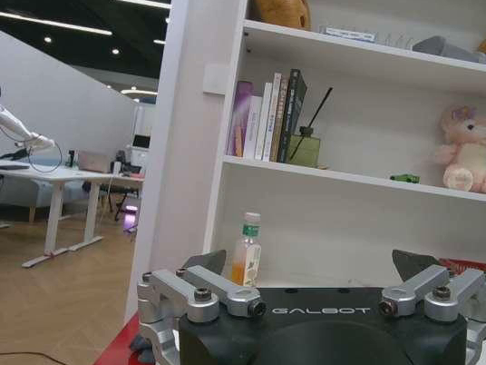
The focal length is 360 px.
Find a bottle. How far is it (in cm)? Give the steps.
Pixel: (247, 253)
Edge pixels: (235, 247), (261, 250)
Size in pixels = sqrt((261 - 235)^2 + (250 - 247)^2) = 26 px
Physical size: about 6.5 cm
Depth = focal length * physical size / size in pixels = 360 * 6.5 / 26 = 90.0 cm
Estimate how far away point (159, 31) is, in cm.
612.3
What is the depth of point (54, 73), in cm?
465.4
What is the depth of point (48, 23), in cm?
576.5
